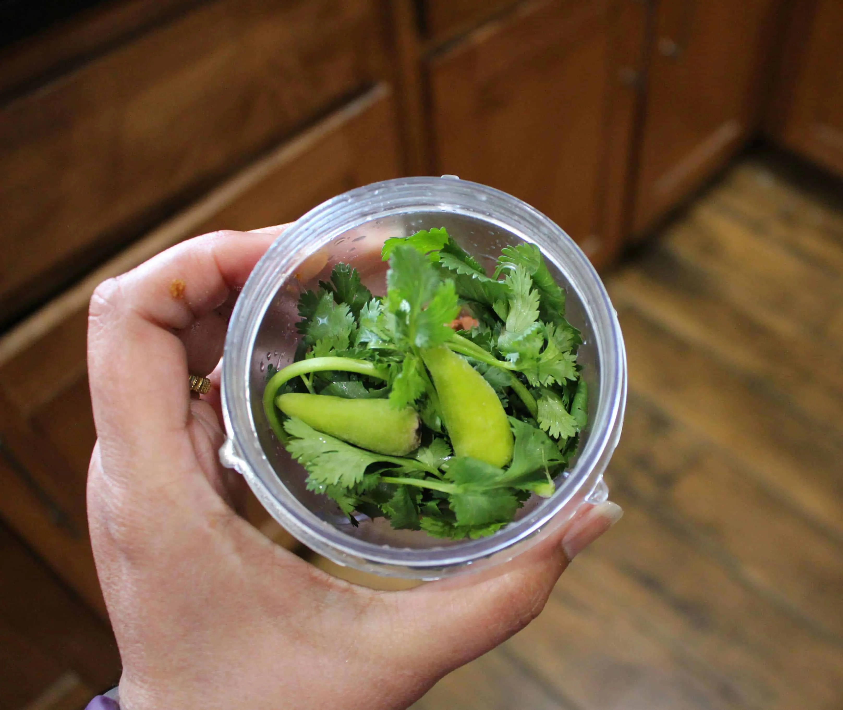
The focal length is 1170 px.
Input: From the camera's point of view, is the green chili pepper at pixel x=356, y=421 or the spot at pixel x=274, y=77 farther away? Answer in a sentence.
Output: The spot at pixel x=274, y=77 is further away.
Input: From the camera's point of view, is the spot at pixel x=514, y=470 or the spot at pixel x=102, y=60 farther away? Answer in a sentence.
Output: The spot at pixel x=102, y=60 is further away.
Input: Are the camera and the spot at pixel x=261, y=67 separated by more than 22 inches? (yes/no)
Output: no
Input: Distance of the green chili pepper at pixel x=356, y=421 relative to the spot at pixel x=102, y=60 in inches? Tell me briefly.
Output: 5.5 inches
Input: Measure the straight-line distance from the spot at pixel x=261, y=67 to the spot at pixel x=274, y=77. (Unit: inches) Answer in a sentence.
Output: That's roughly 0.3 inches.
